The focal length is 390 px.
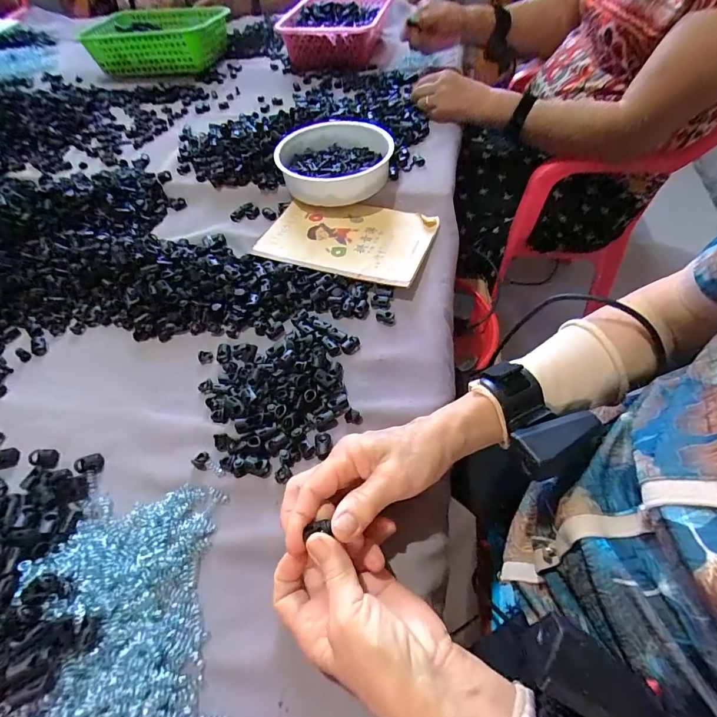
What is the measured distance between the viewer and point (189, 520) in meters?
0.305

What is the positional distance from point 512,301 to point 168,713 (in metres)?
1.150

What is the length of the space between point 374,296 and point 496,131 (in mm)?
494

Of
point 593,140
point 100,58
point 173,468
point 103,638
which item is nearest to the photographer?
point 103,638

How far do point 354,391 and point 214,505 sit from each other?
154 mm

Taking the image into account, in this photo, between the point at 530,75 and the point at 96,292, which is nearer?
the point at 96,292

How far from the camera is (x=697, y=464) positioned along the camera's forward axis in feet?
0.676

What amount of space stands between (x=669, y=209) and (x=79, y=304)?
1818mm

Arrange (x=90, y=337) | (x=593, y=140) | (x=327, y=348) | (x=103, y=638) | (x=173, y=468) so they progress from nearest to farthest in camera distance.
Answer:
(x=103, y=638), (x=173, y=468), (x=327, y=348), (x=90, y=337), (x=593, y=140)

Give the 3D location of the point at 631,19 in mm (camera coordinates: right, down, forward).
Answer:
(398, -494, 564)

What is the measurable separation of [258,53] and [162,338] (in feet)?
3.020

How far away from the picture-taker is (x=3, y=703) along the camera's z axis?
0.231m

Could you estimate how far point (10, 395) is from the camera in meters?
0.394

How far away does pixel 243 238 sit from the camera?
0.522m

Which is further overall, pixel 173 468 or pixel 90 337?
pixel 90 337

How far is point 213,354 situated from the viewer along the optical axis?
410mm

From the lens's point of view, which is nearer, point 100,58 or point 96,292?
point 96,292

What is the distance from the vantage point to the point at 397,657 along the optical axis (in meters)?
0.199

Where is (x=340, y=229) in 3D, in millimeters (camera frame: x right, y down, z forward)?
(-24, -169, 509)

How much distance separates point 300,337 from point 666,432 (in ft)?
1.018

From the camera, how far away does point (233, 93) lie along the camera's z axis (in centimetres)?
77.4

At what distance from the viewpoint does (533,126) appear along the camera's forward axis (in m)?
0.662

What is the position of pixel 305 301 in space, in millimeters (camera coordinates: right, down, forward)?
(-61, -65, 440)
